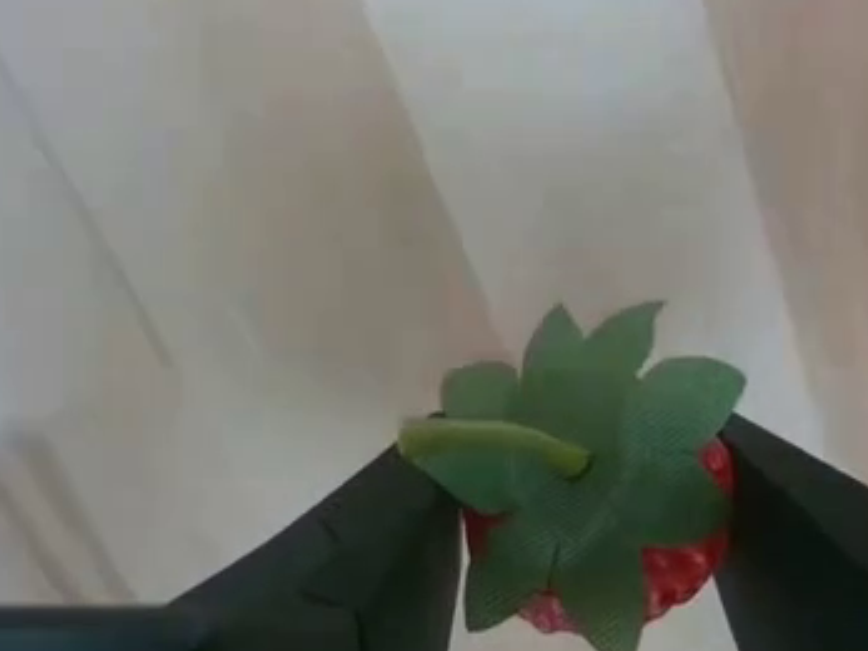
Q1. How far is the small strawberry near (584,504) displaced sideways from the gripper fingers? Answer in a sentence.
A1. The left-right offset of the small strawberry near (584,504) with respect to the end effector is 0.1 in to the left.

